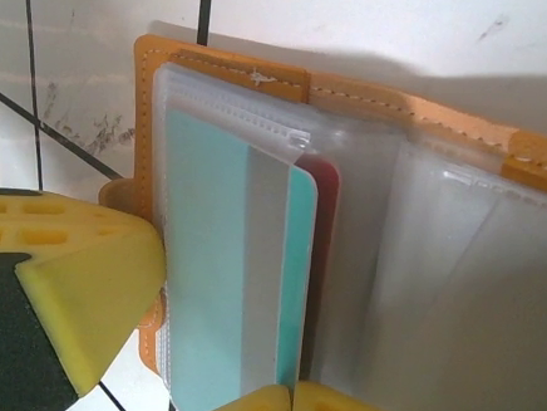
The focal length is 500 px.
[request] Which is further into the scene, the spot at pixel <499, 161> or the teal card at <220, 263>?
[reply] The teal card at <220, 263>.
[request] How much is the distance from the spot at pixel <93, 316> to the red card at <321, 180>?
[reply] 6.3 cm.
[request] In this picture, how far from the camera is the spot at pixel <368, 191>?
[reply] 8.4 cm.
[request] Tell me the distance from the camera to the spot at pixel <287, 404>.
[reply] 8.0 cm.
[request] Give me the difference in range between the spot at pixel <230, 142> and the spot at pixel <488, 3>, the first being farther.
[reply] 2.6 cm.
